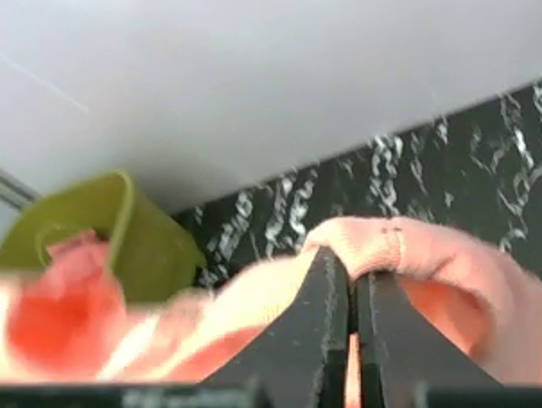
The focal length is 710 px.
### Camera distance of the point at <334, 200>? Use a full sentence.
The camera sees the point at <334, 200> at a depth of 90.8 cm.

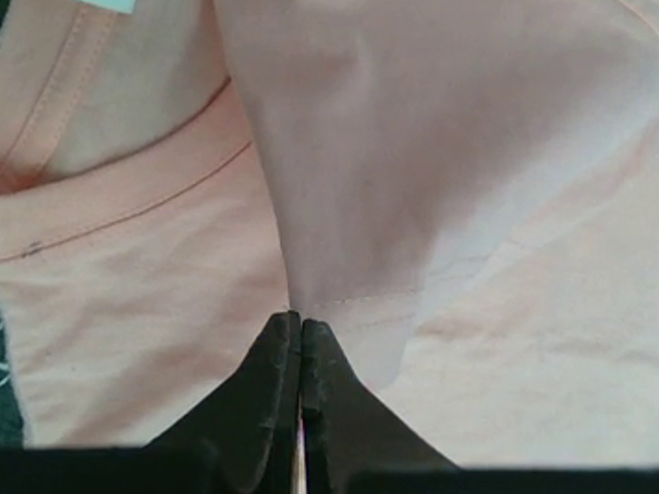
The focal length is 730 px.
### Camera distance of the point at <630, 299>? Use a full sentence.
The camera sees the point at <630, 299> at a depth of 34.1 cm.

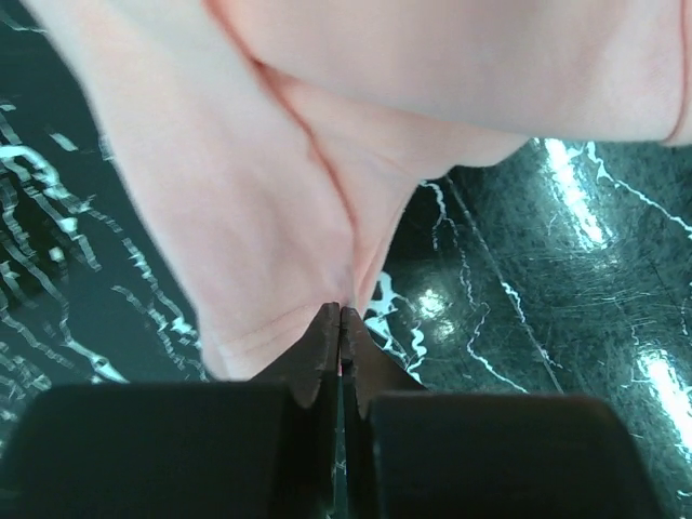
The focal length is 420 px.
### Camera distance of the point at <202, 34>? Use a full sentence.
The camera sees the point at <202, 34> at a depth of 11.6 cm.

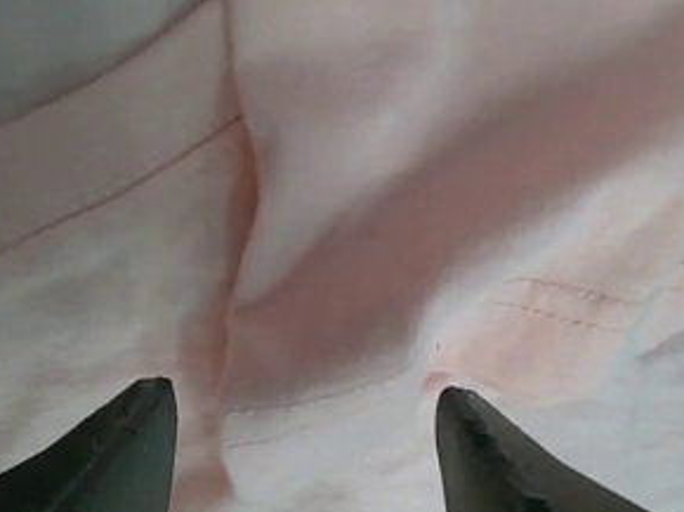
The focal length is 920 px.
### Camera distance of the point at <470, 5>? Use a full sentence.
The camera sees the point at <470, 5> at a depth of 16.6 cm.

